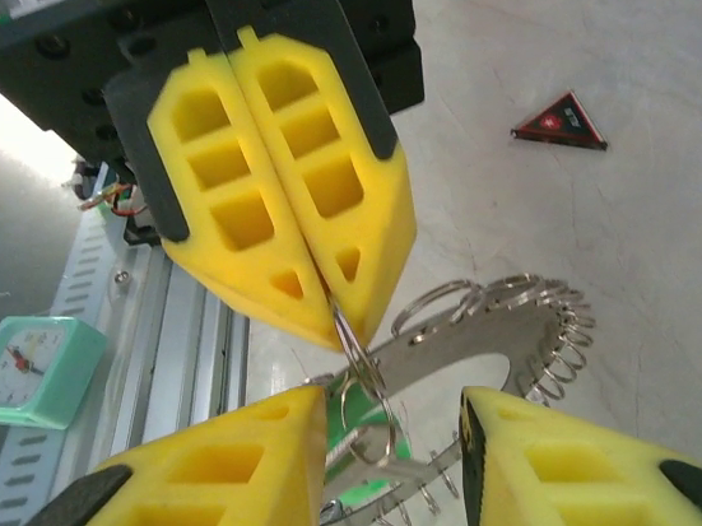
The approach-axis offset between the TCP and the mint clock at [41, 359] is 16.3 centimetres.
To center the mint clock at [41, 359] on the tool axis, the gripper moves 20.9 centimetres to the left and 13.2 centimetres down.
